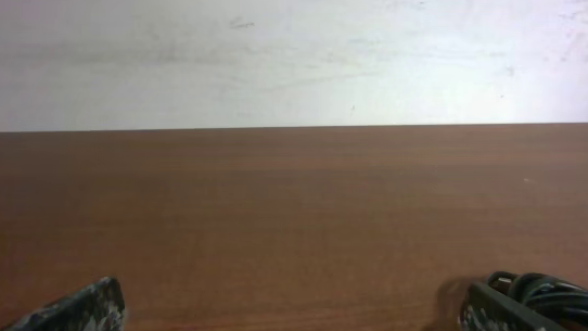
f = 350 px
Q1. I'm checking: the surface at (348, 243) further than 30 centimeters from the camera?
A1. yes

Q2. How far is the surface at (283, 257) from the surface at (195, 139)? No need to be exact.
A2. approximately 31 centimeters

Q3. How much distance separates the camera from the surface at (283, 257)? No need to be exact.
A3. approximately 35 centimeters

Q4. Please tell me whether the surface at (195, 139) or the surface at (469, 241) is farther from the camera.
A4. the surface at (195, 139)

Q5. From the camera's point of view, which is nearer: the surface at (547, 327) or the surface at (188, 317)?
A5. the surface at (547, 327)

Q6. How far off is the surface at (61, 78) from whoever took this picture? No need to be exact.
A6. approximately 57 centimeters

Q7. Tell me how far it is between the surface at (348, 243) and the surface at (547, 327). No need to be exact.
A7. approximately 30 centimeters

